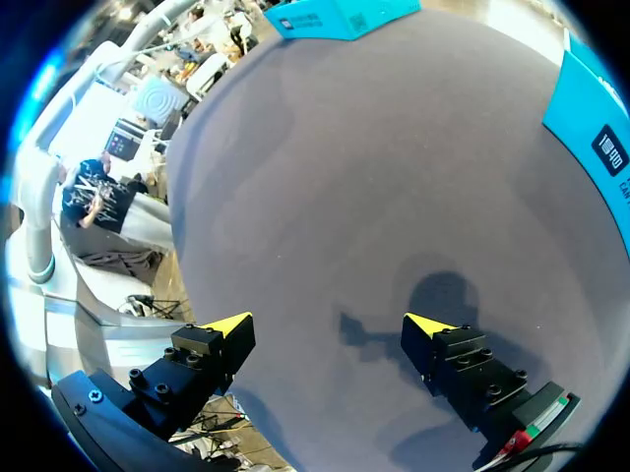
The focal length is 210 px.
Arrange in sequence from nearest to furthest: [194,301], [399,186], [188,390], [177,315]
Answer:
[188,390] → [399,186] → [194,301] → [177,315]

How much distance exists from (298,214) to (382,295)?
14.1 centimetres

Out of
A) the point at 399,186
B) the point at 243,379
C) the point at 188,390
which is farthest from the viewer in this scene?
the point at 243,379

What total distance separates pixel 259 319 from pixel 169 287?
95.58 inches

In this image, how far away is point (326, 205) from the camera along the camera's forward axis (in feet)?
0.802

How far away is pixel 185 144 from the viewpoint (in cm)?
52.9

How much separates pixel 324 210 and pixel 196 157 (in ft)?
1.481

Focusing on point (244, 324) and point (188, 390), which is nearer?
point (188, 390)

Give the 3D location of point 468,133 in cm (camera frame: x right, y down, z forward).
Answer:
(16.7, -13.0, 18.2)

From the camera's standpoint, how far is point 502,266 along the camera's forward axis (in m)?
0.150

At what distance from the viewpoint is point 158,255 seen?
2.138 meters

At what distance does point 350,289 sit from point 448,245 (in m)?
0.110

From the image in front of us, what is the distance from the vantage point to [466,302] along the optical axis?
16.1 centimetres

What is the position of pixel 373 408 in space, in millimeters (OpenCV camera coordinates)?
(51, 189, 174)

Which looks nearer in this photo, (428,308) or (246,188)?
(428,308)

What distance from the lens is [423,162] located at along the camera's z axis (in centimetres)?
20.2

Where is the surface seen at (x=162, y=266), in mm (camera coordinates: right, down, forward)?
(-2147, 327, 2039)

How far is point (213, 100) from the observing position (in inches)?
20.66

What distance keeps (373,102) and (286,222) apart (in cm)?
21.2

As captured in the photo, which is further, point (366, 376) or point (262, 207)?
point (262, 207)

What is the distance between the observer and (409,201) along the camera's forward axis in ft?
0.666

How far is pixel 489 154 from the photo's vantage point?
168 millimetres
